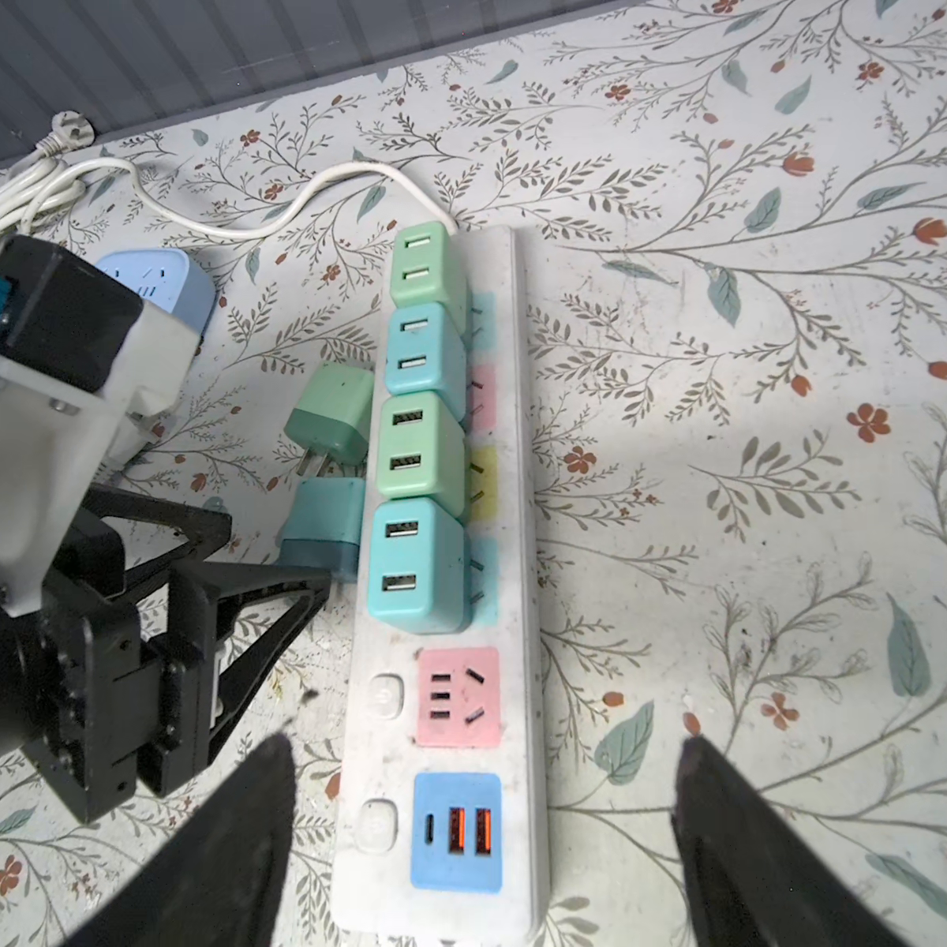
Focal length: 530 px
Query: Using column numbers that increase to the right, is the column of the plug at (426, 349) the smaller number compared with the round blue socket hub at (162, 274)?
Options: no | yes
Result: no
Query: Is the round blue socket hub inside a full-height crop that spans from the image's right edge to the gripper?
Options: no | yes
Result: no
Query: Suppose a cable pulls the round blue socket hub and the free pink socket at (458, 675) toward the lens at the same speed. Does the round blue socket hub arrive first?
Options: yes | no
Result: no
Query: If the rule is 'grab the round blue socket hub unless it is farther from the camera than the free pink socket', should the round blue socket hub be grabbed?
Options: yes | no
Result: no
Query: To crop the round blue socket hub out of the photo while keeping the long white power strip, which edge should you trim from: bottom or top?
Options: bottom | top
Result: top
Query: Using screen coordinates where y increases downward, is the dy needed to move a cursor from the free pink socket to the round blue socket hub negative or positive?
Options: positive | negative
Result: negative
